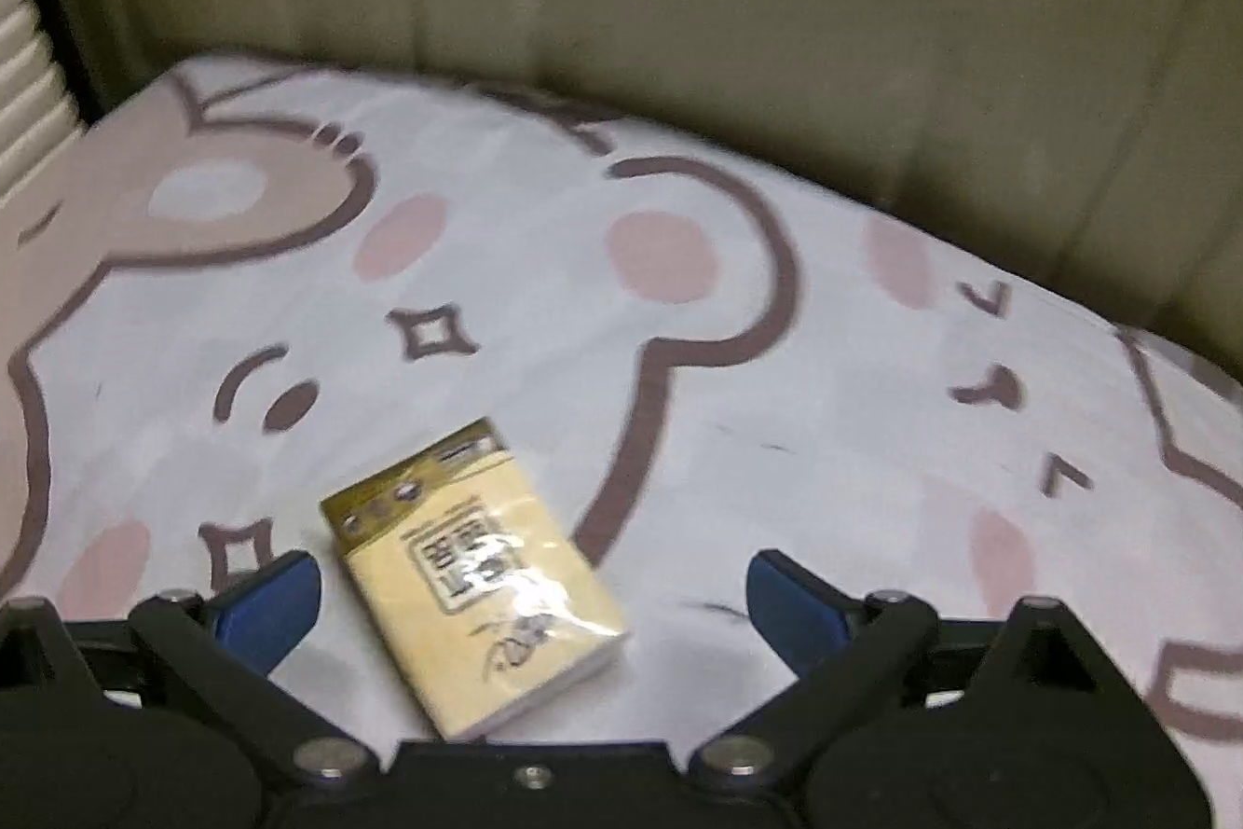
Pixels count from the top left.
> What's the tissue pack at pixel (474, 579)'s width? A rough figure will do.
5cm
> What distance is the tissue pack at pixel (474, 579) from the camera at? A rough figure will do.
17cm
